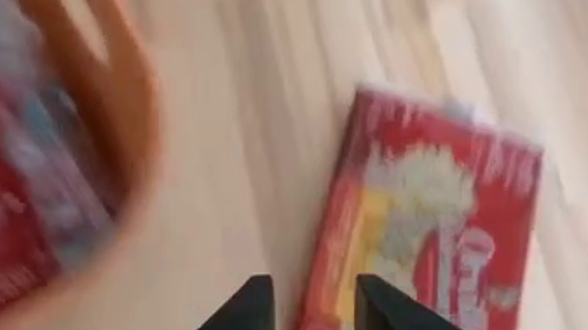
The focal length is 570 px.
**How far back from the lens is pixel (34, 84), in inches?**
Approximately 7.1 in.

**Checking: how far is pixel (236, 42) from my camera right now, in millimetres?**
Approximately 285 mm.

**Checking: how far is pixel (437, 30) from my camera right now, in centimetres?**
Approximately 32.0 cm.

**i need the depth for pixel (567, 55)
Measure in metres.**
Approximately 0.339 m.

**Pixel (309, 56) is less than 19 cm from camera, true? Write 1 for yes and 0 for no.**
0

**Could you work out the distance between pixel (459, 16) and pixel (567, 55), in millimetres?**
Approximately 70 mm.

